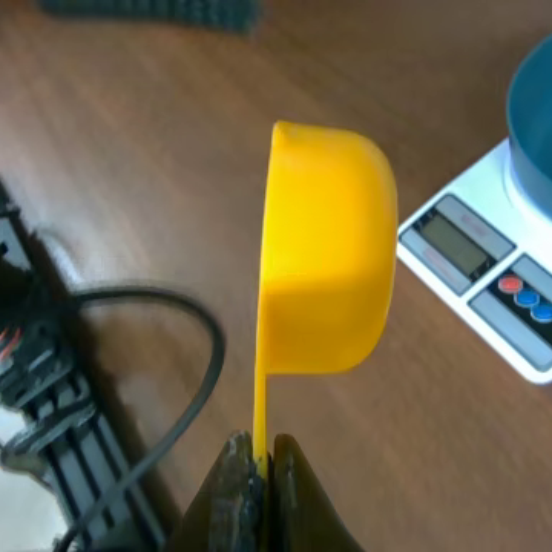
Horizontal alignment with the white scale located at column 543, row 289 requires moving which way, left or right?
Right
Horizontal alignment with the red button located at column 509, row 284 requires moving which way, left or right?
Right
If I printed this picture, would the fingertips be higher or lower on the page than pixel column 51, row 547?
Higher
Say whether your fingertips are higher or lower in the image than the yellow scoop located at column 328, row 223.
Lower
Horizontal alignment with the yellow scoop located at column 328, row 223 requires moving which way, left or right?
Right
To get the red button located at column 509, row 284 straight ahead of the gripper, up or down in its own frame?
Down
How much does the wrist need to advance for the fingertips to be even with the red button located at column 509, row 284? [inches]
9.8 in
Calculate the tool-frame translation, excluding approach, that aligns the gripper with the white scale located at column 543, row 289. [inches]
Right by 7.5 in, then down by 3.2 in
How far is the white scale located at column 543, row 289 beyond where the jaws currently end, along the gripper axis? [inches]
9.4 in
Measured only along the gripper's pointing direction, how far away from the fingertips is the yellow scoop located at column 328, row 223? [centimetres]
2.1 cm
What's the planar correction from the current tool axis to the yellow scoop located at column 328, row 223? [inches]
Right by 0.5 in, then up by 1.6 in
